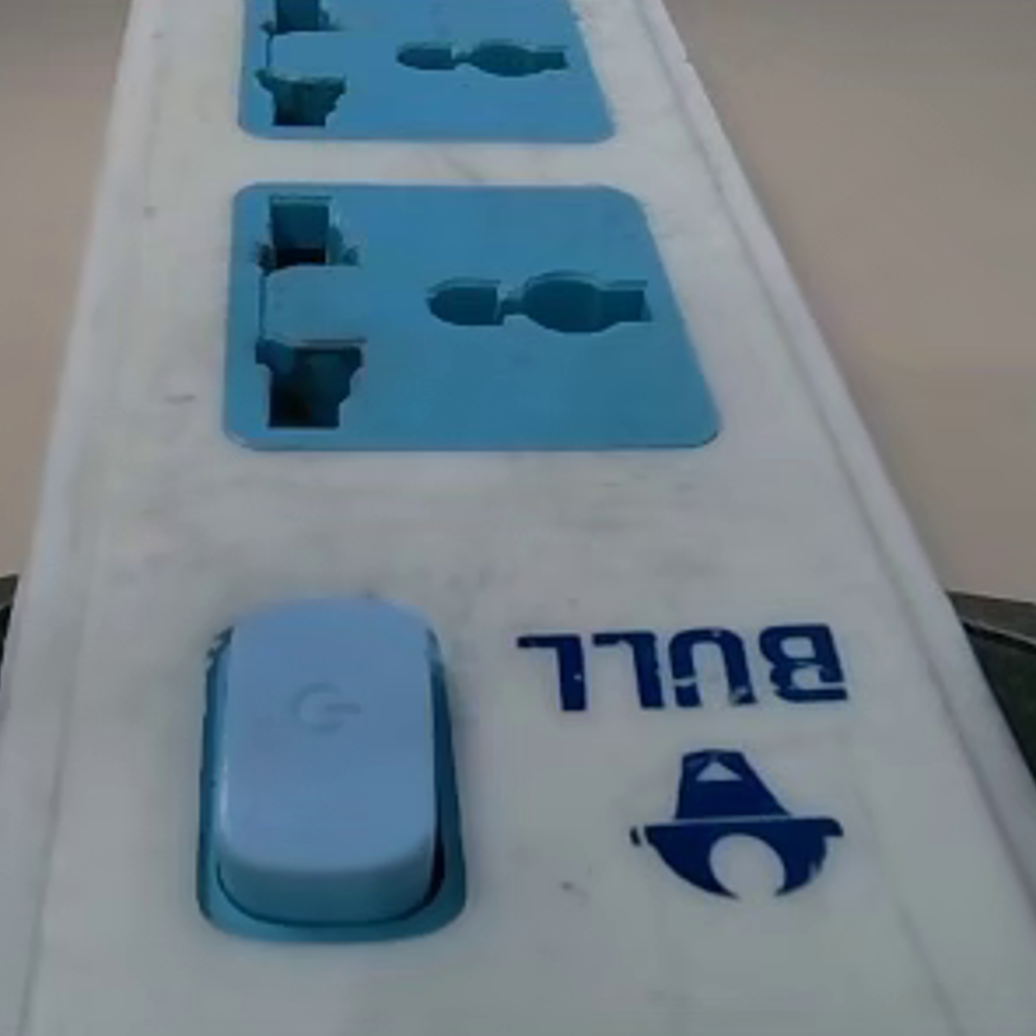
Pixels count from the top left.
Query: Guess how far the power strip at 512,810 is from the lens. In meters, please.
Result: roughly 0.066 m
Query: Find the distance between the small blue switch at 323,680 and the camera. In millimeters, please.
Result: roughly 68 mm
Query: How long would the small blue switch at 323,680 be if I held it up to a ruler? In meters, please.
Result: roughly 0.016 m
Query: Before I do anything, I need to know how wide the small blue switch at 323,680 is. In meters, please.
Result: roughly 0.011 m
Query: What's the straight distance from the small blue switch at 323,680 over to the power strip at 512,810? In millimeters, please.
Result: roughly 11 mm
